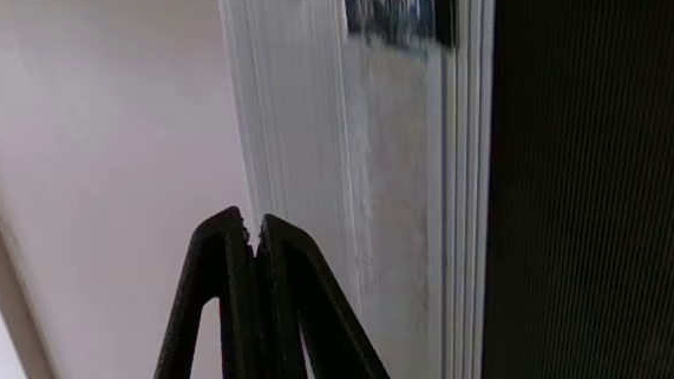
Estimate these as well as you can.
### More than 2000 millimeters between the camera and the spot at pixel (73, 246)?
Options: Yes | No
No

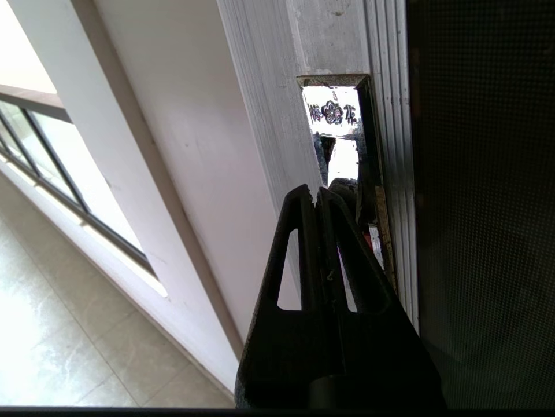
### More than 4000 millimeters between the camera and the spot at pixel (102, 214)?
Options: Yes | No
No

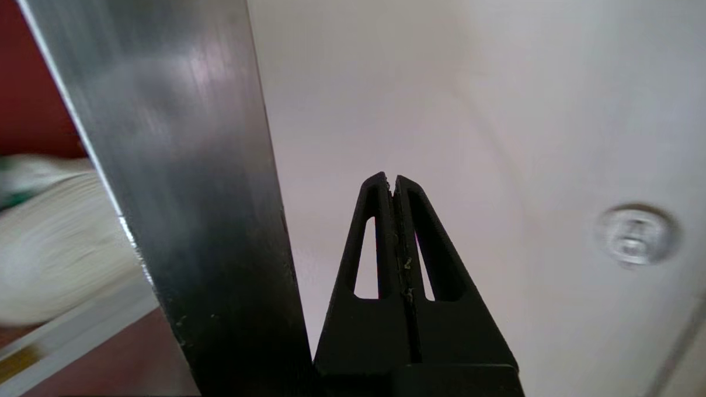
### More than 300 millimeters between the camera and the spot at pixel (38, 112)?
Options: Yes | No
Yes

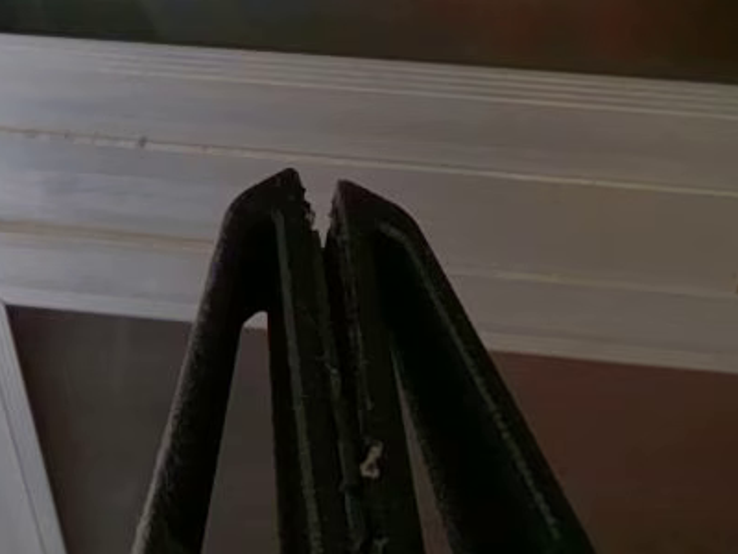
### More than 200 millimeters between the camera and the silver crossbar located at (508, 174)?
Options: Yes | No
Yes

